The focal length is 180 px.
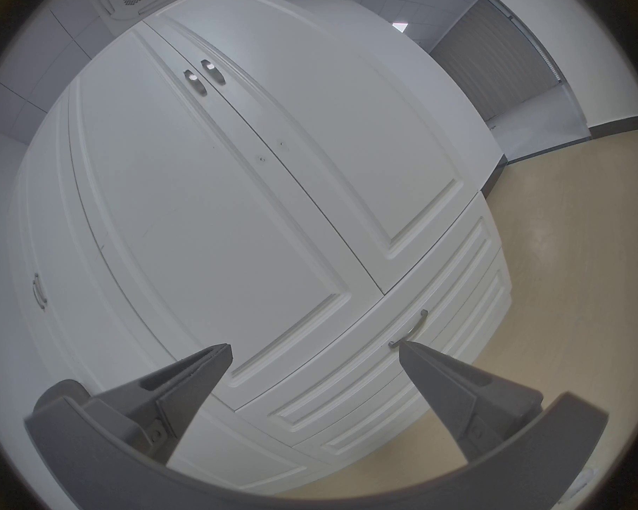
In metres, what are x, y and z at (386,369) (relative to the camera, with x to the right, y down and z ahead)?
(0.147, 0.244, 0.340)

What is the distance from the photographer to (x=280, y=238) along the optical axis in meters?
0.298

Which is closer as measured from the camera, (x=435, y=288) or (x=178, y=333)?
(x=178, y=333)

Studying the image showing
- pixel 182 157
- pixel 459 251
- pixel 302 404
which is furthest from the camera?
pixel 459 251

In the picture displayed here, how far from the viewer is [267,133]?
0.938 feet

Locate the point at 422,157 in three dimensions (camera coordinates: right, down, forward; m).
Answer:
(0.232, -0.215, 0.344)

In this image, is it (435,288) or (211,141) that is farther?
(435,288)

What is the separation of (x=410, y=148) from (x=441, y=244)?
21.8cm

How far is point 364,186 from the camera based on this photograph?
0.322 meters

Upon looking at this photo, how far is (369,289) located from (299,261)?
0.454ft

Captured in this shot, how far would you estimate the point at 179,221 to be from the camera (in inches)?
10.36

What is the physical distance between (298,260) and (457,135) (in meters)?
0.531

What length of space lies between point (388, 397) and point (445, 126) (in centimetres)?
69.2

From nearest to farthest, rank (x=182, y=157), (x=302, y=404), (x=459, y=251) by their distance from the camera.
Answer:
(x=182, y=157) → (x=302, y=404) → (x=459, y=251)

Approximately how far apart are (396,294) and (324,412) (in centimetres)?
30.0

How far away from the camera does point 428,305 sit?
350mm

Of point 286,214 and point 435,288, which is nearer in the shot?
point 286,214

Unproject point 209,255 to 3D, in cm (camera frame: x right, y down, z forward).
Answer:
(-18.3, 0.1, 27.7)

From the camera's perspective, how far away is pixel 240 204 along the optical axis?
28.4 centimetres

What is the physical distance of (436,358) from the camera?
6.3 cm

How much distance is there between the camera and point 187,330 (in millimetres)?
271

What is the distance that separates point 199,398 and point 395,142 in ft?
1.499

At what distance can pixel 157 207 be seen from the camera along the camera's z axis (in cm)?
25.3
